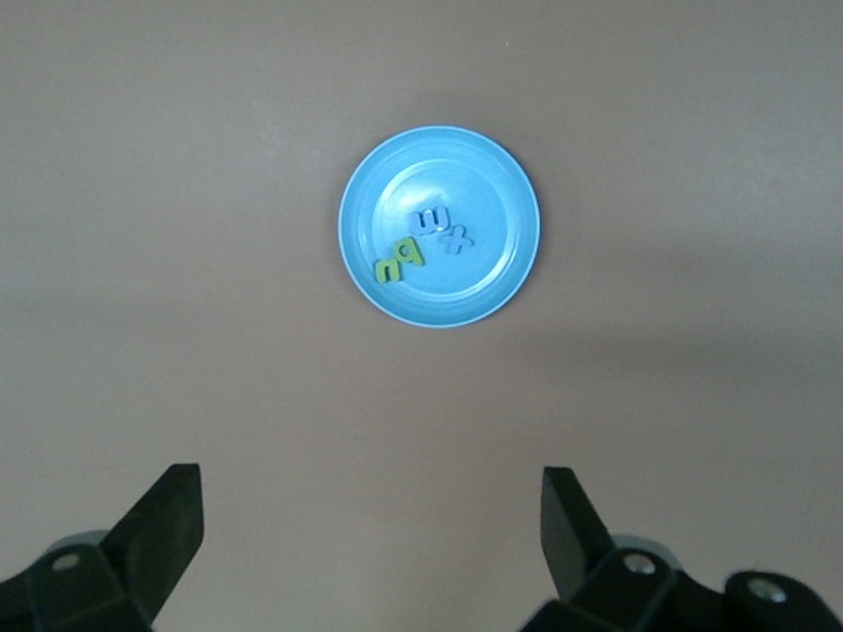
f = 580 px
1. You're looking through the wrist camera. How would you move to aim straight at the blue plate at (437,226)?
right: 4.0 cm, up: 8.0 cm
2. What is the remaining forward travel for the fingers to reach the blue plate?
43.3 cm
